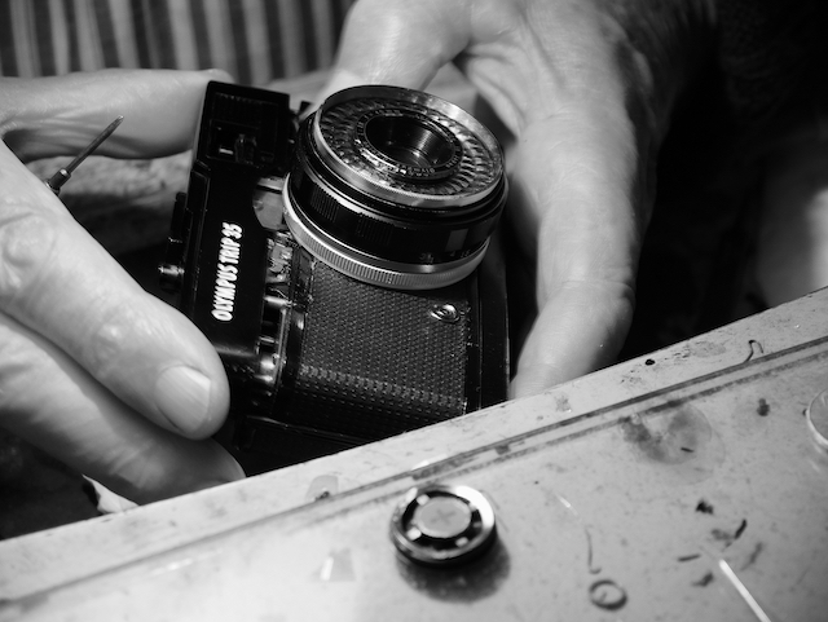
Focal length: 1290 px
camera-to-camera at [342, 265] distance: 32.6 centimetres
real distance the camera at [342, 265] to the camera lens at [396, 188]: 2.4 centimetres
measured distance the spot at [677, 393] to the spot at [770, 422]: 1.9 centimetres
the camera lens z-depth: 32.2 centimetres
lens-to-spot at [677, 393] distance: 26.3 centimetres
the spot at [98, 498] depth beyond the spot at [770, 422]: 11.5 centimetres
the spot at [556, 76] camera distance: 42.7 centimetres
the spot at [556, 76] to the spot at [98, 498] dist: 19.9 centimetres
